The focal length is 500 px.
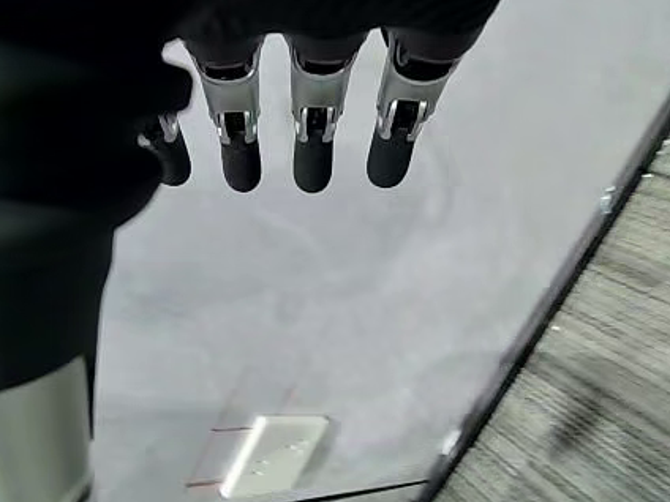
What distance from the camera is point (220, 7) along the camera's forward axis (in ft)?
0.24

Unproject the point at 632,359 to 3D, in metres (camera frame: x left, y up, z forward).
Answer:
(-0.362, -0.135, 0.657)

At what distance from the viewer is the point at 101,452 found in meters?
0.34

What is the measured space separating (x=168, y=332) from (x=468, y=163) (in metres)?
0.28

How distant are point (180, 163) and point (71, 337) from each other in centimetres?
11.3

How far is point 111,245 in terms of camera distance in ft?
0.22

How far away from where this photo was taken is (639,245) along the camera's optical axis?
0.69 metres

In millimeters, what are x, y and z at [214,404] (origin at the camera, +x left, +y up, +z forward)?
(97, -124, 385)

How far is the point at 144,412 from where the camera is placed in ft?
1.13

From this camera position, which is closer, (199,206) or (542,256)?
(199,206)

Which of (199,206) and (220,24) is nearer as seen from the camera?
(220,24)

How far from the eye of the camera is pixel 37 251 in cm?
5.4

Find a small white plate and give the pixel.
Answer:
[274, 455]

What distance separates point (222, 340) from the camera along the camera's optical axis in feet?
1.18

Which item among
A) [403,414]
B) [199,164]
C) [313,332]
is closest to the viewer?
[199,164]

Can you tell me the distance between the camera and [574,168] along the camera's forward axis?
1.806ft

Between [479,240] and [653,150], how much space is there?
0.29m

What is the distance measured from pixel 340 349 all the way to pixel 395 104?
12.89 inches
